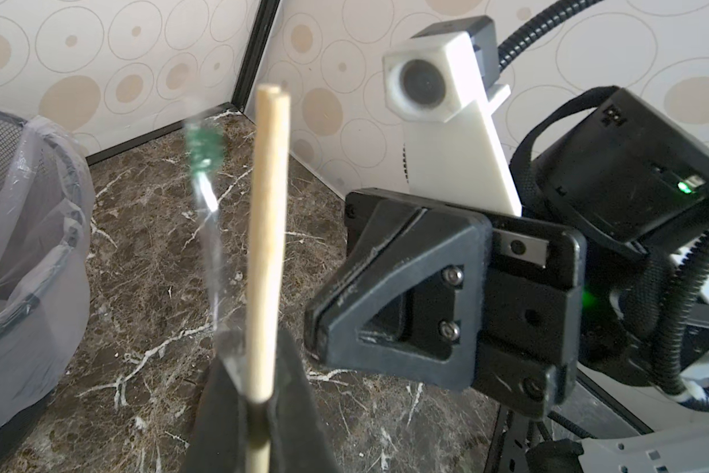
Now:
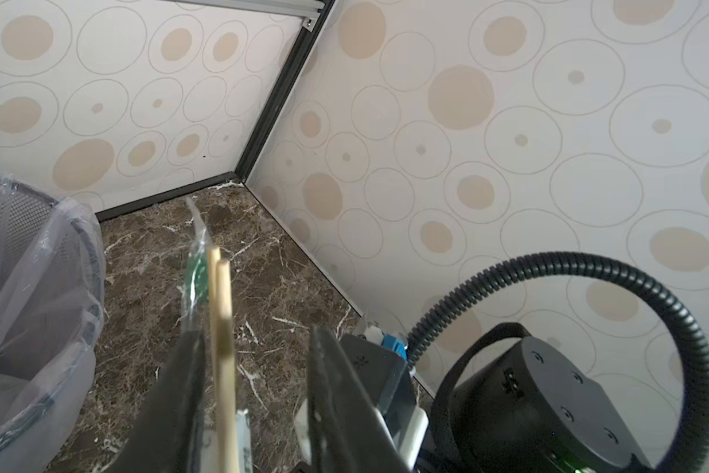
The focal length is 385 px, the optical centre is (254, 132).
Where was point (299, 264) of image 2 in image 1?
[304, 181]
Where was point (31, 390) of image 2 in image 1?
[15, 292]
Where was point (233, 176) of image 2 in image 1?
[229, 106]
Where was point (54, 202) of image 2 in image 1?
[23, 121]
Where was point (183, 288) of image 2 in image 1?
[188, 213]
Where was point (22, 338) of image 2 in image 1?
[21, 263]
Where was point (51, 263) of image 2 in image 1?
[33, 183]
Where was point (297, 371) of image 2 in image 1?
[309, 277]
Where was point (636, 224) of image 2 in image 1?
[649, 82]
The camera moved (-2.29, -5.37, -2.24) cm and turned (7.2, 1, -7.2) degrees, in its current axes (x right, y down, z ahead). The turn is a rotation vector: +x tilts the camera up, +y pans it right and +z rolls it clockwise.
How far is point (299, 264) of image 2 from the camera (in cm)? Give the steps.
In image 1: (304, 181)
Lens distortion: small, but non-square pixels can throw off triangulation
Depth by eye ≈ 82.8 cm
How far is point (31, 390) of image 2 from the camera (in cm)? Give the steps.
In image 1: (15, 292)
Lens distortion: small, but non-square pixels can throw off triangulation
Depth by eye ≈ 25.8 cm
